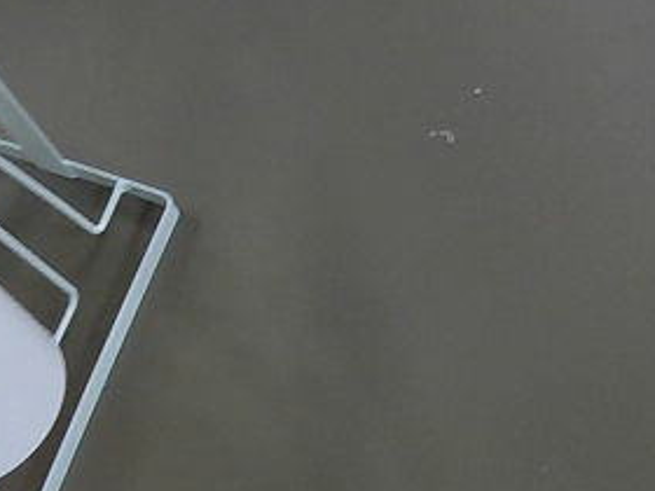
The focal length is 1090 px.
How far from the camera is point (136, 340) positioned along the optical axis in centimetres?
49.0

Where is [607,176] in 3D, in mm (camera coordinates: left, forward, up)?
(-126, 493, 31)

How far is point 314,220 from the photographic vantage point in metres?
0.502

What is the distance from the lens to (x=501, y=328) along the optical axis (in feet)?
1.551

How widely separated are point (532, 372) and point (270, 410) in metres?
0.115

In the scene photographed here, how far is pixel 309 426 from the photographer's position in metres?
0.466

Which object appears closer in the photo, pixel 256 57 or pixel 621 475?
pixel 621 475

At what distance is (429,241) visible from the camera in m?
0.492

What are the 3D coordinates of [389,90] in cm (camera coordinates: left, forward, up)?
(-2.9, 52.2, 7.2)

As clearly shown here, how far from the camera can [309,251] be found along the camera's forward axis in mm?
496

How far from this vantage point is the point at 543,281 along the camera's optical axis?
0.478m

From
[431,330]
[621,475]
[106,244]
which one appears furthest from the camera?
[106,244]

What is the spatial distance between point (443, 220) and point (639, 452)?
134 millimetres

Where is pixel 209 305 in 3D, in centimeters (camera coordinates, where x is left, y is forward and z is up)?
(5.3, 49.2, -2.7)

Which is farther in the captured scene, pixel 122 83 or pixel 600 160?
pixel 122 83

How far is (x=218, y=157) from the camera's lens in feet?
1.704

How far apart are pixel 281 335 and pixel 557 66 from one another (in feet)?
0.590

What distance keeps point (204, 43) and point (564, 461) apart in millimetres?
264

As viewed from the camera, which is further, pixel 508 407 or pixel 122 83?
pixel 122 83

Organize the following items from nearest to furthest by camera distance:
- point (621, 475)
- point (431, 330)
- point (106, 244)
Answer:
point (621, 475) → point (431, 330) → point (106, 244)

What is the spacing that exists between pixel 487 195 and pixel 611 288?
70 millimetres

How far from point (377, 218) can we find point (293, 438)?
4.24 inches

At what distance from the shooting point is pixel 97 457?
0.472 m
